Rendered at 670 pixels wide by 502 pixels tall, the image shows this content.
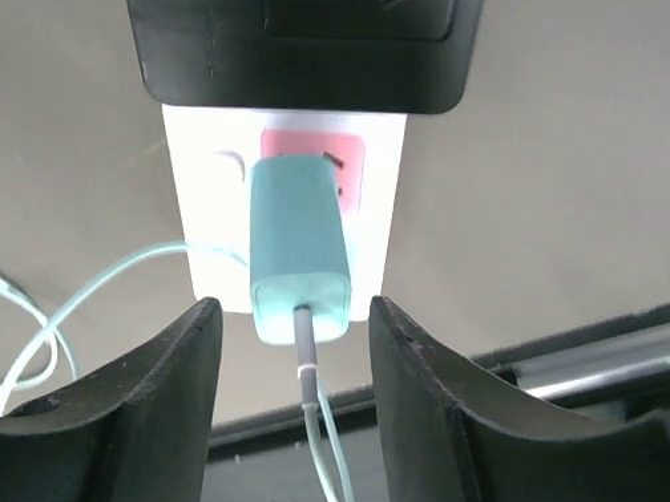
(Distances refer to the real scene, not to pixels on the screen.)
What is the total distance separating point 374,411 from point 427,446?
25.9 centimetres

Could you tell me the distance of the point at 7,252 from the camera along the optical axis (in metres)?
0.254

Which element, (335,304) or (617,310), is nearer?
(335,304)

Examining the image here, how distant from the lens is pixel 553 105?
186 millimetres

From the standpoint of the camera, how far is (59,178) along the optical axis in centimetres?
22.1

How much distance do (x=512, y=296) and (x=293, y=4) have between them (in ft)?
0.661

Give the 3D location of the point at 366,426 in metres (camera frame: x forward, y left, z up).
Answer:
(0.337, -0.020, -0.112)

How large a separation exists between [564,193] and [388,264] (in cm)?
8.0

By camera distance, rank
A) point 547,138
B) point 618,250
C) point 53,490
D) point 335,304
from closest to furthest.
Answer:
1. point 53,490
2. point 335,304
3. point 547,138
4. point 618,250

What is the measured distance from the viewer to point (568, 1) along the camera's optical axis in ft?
0.536

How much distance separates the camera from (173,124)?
0.544 ft

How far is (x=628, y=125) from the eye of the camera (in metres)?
0.190

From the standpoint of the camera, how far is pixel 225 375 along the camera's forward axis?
312mm

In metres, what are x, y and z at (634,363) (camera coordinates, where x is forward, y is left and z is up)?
(0.278, -0.155, -0.058)

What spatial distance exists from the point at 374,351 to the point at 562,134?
114mm

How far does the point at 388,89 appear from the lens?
0.092 m

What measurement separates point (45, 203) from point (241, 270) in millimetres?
103

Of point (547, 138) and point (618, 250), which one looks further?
point (618, 250)

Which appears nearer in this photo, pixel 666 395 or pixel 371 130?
pixel 371 130

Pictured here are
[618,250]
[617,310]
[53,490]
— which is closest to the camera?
[53,490]

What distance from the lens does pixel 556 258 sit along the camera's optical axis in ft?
0.767

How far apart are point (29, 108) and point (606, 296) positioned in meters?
0.264

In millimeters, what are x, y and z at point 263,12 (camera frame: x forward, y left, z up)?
(84, 12, 39)
